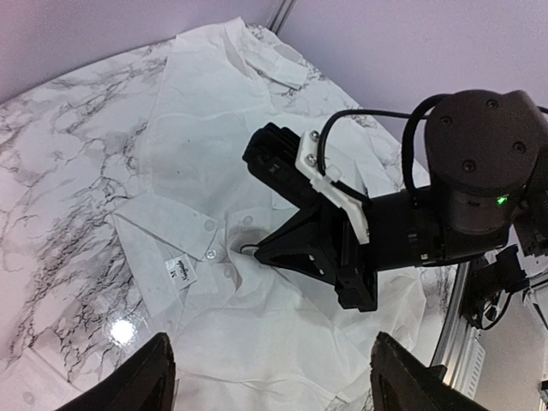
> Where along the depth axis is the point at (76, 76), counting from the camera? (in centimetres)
That's 35.3 cm.
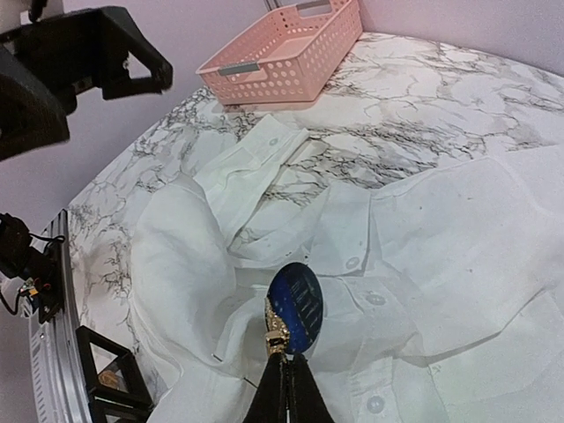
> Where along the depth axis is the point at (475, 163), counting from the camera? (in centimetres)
That's 25.3 cm.
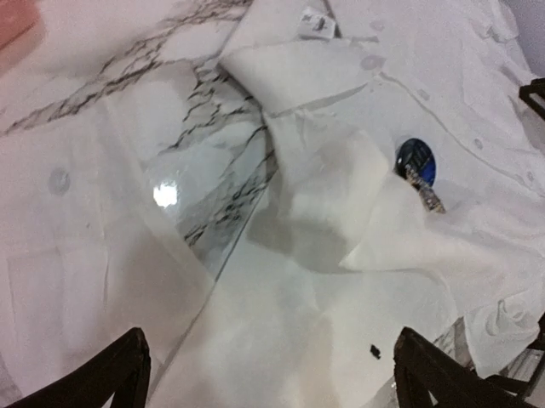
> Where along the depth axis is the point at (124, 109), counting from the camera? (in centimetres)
That's 13.6 cm.
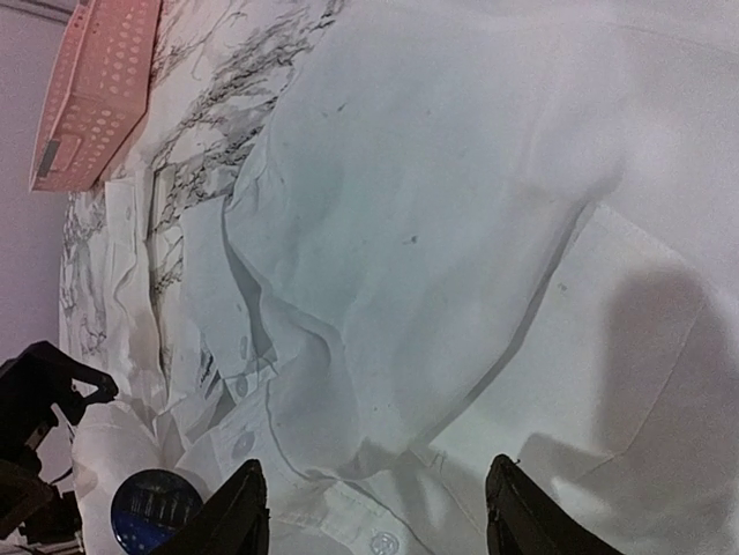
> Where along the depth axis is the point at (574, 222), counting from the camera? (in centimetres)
That's 10.9 cm.
